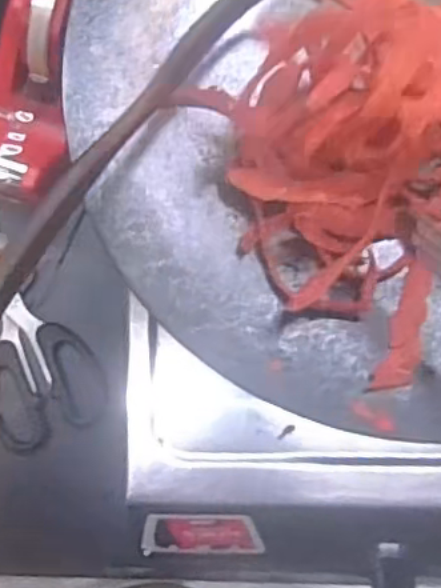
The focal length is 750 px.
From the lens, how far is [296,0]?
0.385 metres

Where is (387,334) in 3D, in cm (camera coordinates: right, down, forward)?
(7.6, 1.8, 35.8)

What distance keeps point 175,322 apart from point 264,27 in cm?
16.2

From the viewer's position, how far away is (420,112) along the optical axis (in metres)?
0.295

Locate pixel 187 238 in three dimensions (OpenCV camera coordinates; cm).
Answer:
(-1.7, -2.8, 36.4)

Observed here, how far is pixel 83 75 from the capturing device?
0.363 m

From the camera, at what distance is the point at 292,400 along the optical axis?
35.2 cm

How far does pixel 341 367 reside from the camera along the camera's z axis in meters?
0.356

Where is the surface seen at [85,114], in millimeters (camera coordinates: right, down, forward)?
(-67, -90, 363)

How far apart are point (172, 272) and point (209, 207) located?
1.50 inches

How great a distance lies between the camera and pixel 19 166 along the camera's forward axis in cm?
44.2

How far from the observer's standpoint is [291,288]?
362 mm

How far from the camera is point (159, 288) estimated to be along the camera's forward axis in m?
0.360

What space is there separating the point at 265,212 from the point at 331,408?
0.095 meters

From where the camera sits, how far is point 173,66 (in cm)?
32.3
